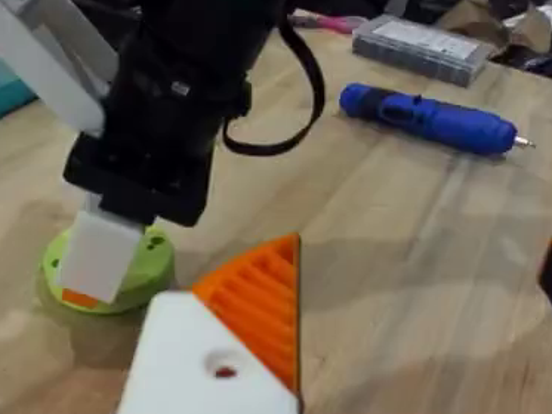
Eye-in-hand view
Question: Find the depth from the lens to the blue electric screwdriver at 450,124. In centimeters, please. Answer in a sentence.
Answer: The z-distance from the camera to the blue electric screwdriver at 450,124 is 60.1 cm.

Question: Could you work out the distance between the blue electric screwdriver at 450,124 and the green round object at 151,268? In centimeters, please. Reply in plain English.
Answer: Straight-line distance, the blue electric screwdriver at 450,124 to the green round object at 151,268: 38.3 cm.

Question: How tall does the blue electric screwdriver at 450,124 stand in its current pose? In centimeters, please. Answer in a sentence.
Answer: The blue electric screwdriver at 450,124 stands 4.0 cm high.

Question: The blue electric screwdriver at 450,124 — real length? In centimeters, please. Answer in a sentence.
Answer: The overall length of the blue electric screwdriver at 450,124 works out to 23.7 cm.

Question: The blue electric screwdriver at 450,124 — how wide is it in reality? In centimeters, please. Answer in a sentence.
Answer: Side to side, the width of the blue electric screwdriver at 450,124 is about 4.3 cm.

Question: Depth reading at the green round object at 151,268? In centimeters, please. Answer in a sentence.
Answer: Relative to the camera, the green round object at 151,268 sits at a depth of 37.8 cm.

